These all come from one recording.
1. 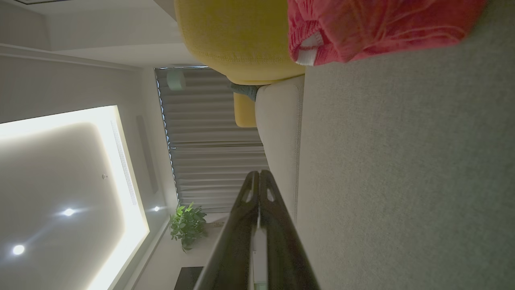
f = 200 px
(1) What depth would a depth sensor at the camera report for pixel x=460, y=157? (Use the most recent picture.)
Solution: 10.7 cm
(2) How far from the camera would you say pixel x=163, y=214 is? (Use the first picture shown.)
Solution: 421.1 cm
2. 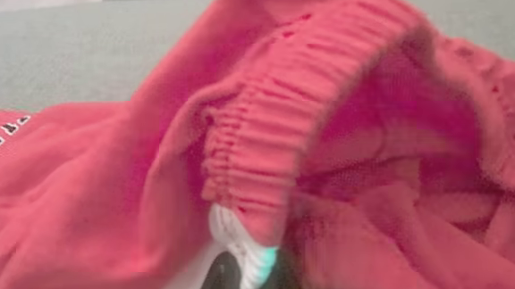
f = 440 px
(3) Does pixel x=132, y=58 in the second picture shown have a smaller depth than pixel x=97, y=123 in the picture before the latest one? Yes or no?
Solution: yes
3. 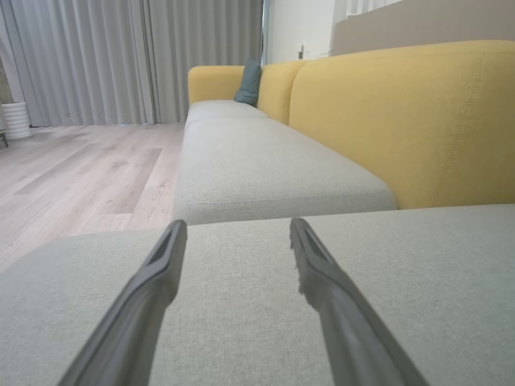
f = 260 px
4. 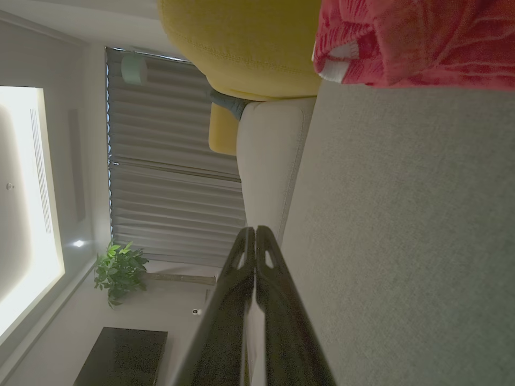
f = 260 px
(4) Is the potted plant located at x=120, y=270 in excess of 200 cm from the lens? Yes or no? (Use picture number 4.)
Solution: yes
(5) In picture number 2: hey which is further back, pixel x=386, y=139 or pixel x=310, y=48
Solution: pixel x=386, y=139
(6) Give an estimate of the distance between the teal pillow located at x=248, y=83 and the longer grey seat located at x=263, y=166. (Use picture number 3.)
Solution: 182.7 cm
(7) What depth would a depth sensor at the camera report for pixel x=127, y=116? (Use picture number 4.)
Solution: 362.5 cm
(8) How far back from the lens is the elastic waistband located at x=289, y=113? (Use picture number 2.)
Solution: 8.4 cm
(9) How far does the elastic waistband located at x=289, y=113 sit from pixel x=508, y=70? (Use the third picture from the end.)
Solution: 9.0 cm
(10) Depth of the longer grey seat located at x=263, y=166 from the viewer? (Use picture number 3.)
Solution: 71.7 cm
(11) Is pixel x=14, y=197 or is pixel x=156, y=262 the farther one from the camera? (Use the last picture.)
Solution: pixel x=156, y=262
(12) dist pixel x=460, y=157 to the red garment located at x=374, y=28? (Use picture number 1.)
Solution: 8.6 cm
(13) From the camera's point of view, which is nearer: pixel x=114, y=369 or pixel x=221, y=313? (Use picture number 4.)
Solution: pixel x=221, y=313
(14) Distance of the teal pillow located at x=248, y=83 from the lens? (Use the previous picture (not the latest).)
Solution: 231.5 cm
